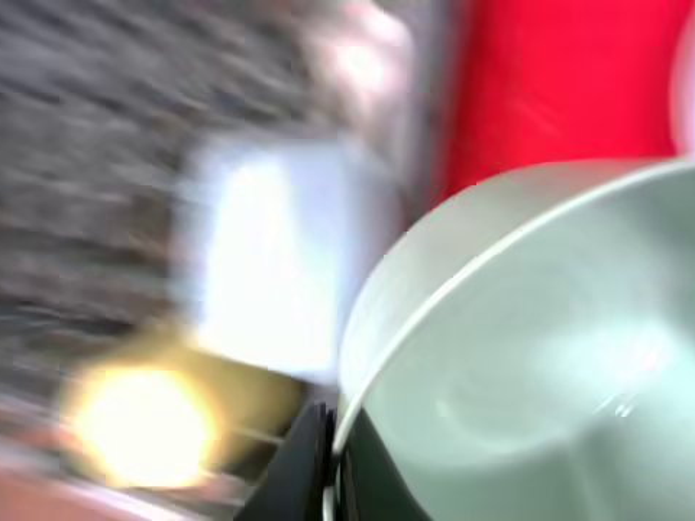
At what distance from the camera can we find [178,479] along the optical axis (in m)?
0.201

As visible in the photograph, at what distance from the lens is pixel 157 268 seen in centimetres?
33.7

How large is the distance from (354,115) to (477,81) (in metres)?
0.075

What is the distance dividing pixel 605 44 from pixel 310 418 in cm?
27.2

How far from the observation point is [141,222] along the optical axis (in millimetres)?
337

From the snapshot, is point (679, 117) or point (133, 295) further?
point (133, 295)

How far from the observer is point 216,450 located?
206mm

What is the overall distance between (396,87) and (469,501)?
0.229 metres

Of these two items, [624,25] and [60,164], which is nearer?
[624,25]

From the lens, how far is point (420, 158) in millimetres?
282

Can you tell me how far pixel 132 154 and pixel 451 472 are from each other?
0.308m

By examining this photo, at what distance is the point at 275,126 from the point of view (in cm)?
30.8

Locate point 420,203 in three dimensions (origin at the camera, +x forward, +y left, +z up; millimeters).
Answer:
(283, -44, 34)

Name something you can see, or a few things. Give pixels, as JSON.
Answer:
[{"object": "pale-green bowl", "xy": [569, 361]}]

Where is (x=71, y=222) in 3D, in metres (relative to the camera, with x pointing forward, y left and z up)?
(0.350, 0.210, 0.029)

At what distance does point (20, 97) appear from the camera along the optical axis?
36.2cm

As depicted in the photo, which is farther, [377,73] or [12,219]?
[12,219]

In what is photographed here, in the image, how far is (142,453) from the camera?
0.670 feet
